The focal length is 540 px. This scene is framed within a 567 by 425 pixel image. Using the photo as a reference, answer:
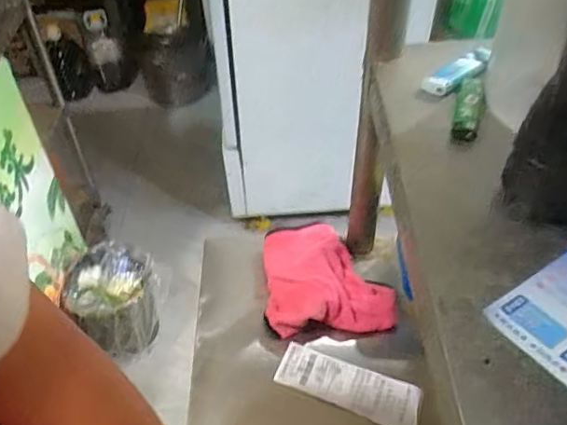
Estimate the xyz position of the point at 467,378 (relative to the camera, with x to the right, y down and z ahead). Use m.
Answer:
(0.103, 0.095, 0.311)

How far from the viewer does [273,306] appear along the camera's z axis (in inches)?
26.10

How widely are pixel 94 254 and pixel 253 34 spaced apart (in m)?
0.74

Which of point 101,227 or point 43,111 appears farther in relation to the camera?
point 101,227

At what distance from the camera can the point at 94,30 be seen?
1988mm

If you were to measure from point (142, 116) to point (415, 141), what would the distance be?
1.72m

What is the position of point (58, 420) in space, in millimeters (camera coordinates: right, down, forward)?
(-146, 135, 326)

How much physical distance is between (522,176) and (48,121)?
1282 millimetres

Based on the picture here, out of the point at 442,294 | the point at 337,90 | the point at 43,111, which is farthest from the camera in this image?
the point at 337,90

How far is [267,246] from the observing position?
0.73 metres

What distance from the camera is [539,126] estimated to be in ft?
1.27

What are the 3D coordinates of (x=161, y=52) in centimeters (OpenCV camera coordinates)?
(-46.0, -59.7, 201.1)

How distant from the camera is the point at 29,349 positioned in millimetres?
323

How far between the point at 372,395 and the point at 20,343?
406mm

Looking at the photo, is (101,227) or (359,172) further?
(101,227)

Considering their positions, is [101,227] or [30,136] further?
[101,227]

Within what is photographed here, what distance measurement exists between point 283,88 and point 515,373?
1393mm

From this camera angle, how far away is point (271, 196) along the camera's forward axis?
6.348 feet

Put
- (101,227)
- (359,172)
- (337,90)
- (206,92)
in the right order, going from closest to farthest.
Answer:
1. (359,172)
2. (337,90)
3. (101,227)
4. (206,92)

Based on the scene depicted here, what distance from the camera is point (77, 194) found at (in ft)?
5.75

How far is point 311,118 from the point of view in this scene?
1689 mm

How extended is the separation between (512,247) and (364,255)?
1.194 ft

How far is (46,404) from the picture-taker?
1.070 feet
